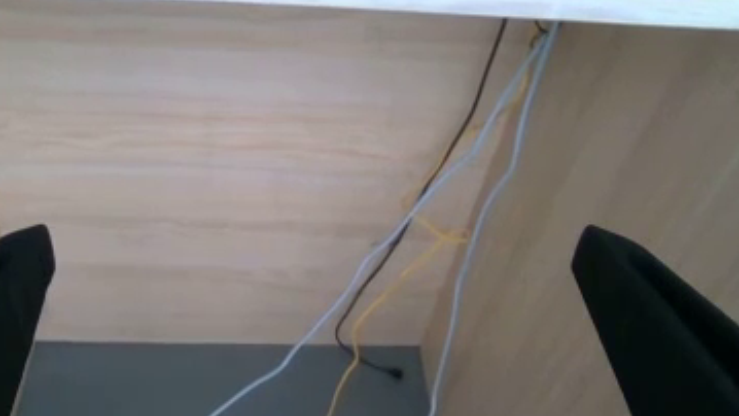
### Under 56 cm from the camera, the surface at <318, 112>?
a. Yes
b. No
b. No

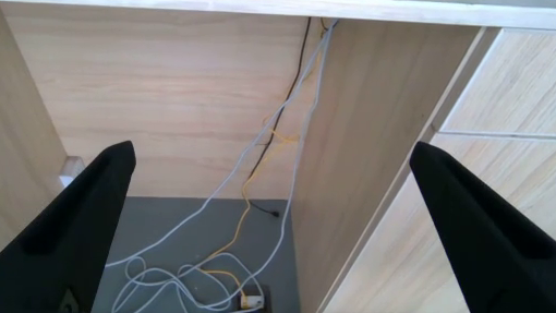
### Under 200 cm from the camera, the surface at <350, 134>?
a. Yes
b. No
a. Yes

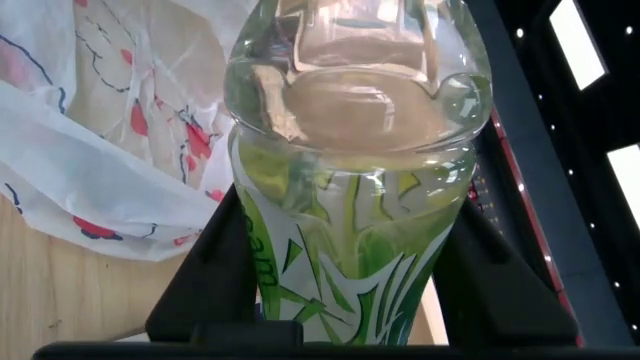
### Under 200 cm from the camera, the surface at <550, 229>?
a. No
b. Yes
a. No

